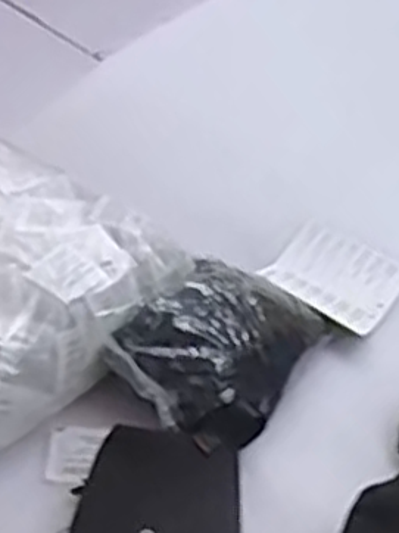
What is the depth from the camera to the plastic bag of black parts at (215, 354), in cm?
63.3
